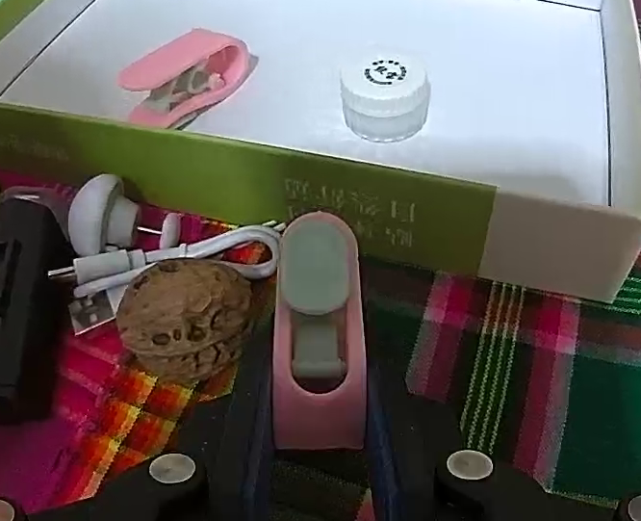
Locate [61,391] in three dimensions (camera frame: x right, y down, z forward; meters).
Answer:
(-0.068, 0.036, 0.143)

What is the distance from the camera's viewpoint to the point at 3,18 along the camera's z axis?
210 mm

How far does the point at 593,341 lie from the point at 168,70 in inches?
5.85

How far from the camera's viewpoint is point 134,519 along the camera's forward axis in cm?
6.9

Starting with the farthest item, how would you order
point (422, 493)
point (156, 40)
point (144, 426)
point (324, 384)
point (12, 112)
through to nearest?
point (156, 40), point (12, 112), point (144, 426), point (324, 384), point (422, 493)

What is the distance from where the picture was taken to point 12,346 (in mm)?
131

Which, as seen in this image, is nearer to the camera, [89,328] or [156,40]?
[89,328]

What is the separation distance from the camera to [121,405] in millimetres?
140

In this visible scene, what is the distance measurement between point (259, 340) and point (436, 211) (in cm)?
5.1

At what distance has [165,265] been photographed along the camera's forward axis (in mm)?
135

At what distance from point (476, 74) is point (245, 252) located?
0.106 meters

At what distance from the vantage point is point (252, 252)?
0.162m

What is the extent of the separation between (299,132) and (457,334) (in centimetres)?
8.6

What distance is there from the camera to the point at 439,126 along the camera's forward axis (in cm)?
18.6

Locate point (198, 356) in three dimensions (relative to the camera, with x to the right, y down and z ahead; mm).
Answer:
(-27, 22, 130)

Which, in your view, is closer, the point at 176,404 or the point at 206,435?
the point at 206,435

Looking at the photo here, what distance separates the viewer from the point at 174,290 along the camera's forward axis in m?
0.129

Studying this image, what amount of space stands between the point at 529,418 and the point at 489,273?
1.54 inches

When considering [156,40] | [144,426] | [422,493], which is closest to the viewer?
[422,493]

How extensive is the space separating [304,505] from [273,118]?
12.5 centimetres

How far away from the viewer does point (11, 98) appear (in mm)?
220

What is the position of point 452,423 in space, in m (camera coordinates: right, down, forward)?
(0.021, 0.026, 0.090)

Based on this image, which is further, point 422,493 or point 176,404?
point 176,404
